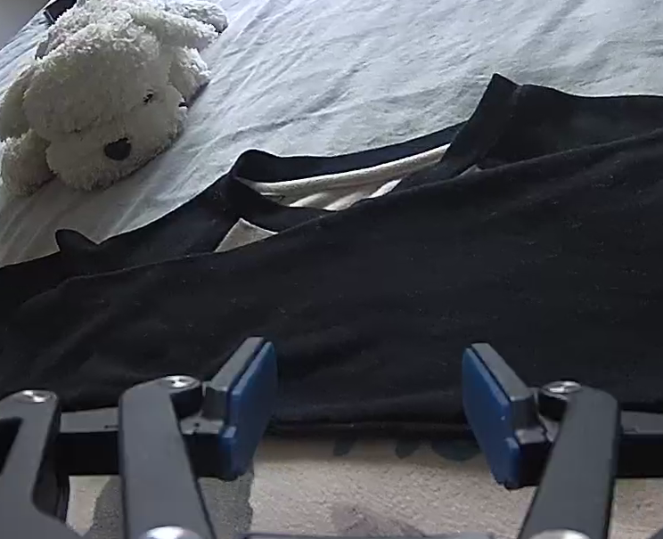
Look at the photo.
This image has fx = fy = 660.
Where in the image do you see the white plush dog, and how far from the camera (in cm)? column 103, row 112, 45.7 centimetres
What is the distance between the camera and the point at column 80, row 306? 33.9 centimetres
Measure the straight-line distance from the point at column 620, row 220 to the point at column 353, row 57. 28.6 centimetres
